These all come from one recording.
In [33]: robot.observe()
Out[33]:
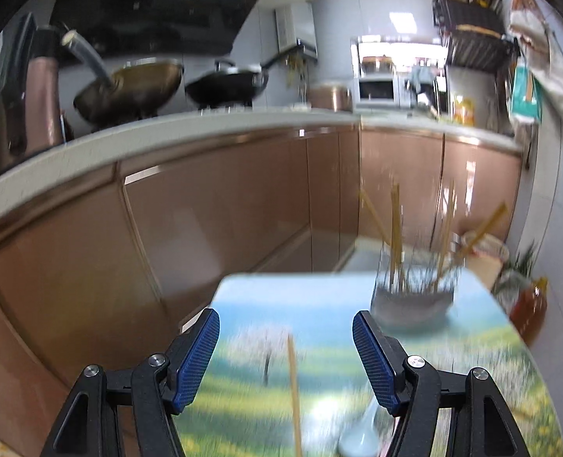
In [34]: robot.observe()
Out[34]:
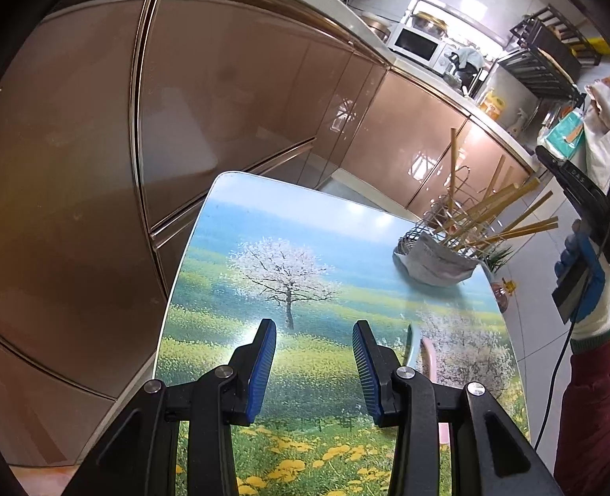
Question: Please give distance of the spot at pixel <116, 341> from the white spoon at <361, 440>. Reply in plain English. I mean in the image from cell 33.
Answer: Somewhere around 39.6 centimetres.

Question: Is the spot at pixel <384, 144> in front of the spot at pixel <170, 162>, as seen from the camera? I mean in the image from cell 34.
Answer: No.

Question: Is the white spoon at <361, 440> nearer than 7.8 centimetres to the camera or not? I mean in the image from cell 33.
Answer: No.

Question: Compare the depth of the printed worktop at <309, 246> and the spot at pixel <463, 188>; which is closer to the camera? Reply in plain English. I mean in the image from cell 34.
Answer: It looks like the printed worktop at <309, 246> is nearer.

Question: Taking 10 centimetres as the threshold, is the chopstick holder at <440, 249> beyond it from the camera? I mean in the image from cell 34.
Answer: Yes.

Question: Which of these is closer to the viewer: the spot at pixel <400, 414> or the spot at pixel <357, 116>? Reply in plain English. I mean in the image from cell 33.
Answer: That's the spot at pixel <400, 414>.

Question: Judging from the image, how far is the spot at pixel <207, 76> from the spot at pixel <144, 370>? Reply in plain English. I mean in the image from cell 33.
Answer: It's about 84.2 centimetres.

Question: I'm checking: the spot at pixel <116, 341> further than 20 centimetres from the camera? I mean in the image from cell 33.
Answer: Yes.

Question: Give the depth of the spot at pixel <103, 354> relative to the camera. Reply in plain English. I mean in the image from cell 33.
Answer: I'd estimate 28.0 centimetres.

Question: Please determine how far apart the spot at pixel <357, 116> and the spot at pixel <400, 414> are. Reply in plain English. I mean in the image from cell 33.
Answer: Close to 125.6 centimetres.

